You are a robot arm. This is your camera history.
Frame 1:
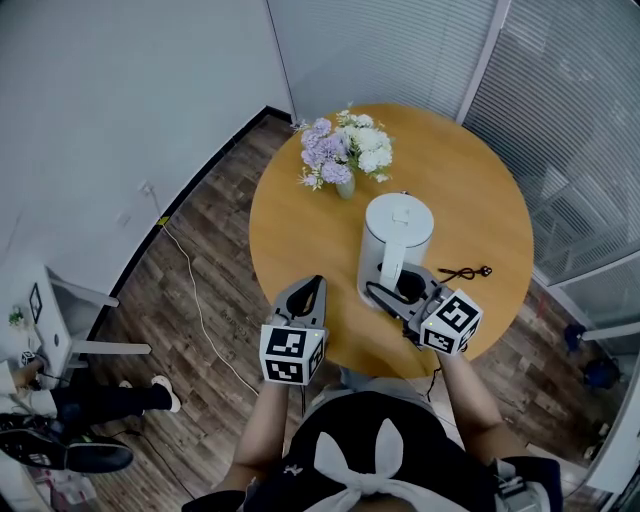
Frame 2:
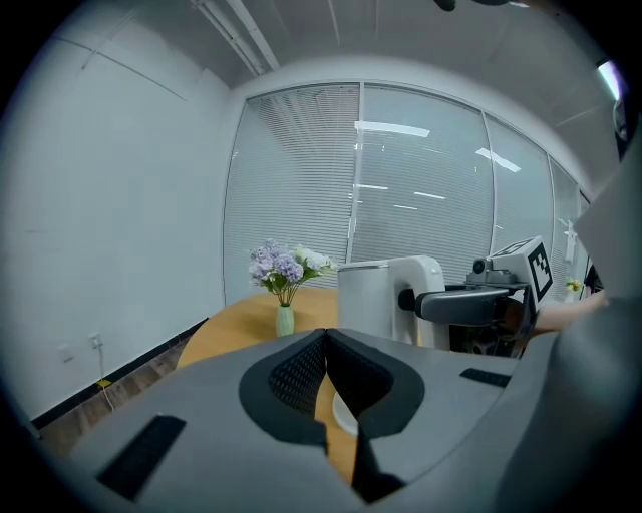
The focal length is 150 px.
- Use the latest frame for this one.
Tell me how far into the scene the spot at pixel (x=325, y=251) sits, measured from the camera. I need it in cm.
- Around 106.1 centimetres
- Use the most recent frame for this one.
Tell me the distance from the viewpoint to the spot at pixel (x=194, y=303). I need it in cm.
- Around 105.0 centimetres
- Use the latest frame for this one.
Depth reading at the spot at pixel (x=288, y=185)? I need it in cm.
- Around 105.6 centimetres
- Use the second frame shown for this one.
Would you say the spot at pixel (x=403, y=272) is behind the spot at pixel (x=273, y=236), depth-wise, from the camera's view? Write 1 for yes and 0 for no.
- 0
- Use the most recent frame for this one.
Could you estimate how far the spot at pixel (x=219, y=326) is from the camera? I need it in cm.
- Around 46.5 centimetres
